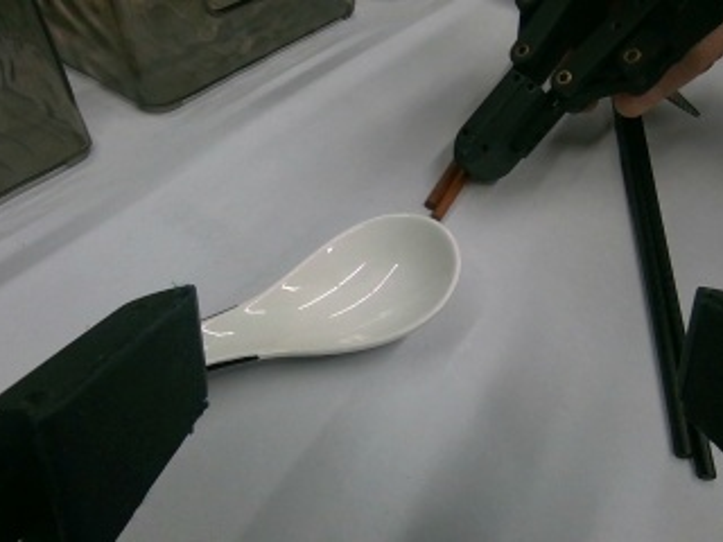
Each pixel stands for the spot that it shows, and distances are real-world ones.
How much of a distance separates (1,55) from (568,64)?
18.1cm

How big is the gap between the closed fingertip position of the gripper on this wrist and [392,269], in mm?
46

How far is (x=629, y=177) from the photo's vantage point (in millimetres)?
216

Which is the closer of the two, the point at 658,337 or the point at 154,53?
the point at 658,337

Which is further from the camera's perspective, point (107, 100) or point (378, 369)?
point (107, 100)

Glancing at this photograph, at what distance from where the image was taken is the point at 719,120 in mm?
260

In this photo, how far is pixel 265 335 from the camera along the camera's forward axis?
139 mm

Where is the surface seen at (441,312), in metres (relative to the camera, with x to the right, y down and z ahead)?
(0.027, 0.014, 0.164)

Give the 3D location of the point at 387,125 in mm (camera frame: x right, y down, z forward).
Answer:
(12, -67, 226)

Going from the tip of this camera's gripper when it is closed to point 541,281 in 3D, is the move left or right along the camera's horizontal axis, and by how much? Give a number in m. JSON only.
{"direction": "right", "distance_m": 0.048}

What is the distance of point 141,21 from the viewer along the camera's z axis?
188 millimetres

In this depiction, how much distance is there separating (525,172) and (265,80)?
130 millimetres

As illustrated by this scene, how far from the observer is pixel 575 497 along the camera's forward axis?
12.9cm

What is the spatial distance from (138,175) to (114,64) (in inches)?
2.09

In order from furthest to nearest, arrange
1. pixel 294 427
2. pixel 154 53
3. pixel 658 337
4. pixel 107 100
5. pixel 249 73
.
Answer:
pixel 249 73, pixel 107 100, pixel 154 53, pixel 658 337, pixel 294 427

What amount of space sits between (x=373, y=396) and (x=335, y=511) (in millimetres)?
33

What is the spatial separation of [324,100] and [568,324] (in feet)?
0.49

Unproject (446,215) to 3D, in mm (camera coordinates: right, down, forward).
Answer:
(34, -22, 193)

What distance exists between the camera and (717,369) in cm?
7.0

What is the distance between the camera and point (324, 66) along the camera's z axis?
253 mm

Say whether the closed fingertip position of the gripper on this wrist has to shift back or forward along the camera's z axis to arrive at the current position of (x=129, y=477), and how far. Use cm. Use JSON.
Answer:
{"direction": "back", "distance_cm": 4.3}

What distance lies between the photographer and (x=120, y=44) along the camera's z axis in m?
0.19

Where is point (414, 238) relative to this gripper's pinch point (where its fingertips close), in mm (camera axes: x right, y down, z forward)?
(-1, -18, 45)

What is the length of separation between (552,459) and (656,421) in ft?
0.13

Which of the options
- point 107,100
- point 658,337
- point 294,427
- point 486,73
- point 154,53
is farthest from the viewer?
point 486,73

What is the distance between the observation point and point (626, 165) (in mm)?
223

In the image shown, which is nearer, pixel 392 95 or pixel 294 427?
pixel 294 427
